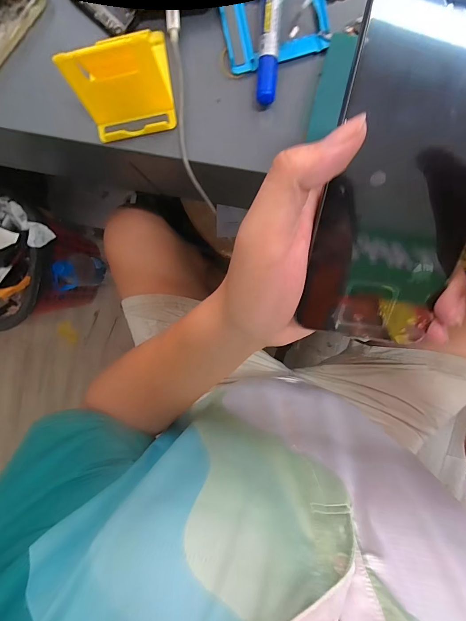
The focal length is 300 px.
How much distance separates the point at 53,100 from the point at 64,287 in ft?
1.714

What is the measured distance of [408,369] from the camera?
461 millimetres

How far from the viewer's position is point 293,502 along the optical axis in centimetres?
22.2

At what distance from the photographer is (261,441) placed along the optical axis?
28.8 cm

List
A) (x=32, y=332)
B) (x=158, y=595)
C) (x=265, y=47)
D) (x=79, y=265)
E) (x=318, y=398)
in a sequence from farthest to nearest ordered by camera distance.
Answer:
(x=32, y=332), (x=79, y=265), (x=318, y=398), (x=265, y=47), (x=158, y=595)

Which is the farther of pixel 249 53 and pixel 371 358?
pixel 371 358

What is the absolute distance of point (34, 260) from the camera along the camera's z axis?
26.36 inches

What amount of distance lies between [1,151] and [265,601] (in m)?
0.840

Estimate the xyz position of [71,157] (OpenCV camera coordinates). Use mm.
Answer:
(-348, -330, 656)

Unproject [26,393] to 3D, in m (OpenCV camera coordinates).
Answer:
(-0.727, 0.294, 1.075)

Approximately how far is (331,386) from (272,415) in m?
0.202

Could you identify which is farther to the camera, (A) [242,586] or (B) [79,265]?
(B) [79,265]

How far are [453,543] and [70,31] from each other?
0.522m

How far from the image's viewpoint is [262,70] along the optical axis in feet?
0.802

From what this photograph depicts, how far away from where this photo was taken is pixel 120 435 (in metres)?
0.293

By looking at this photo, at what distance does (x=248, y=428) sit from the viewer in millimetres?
307

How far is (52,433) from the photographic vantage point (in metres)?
0.276

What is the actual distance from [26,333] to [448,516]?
1207 millimetres

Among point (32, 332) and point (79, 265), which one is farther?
point (32, 332)

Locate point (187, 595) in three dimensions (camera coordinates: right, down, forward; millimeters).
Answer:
(-23, 146, 157)

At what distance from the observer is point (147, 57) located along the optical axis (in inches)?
8.83

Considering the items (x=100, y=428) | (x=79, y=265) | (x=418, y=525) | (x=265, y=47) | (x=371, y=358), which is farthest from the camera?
(x=79, y=265)

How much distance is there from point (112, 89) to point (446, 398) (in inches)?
21.45
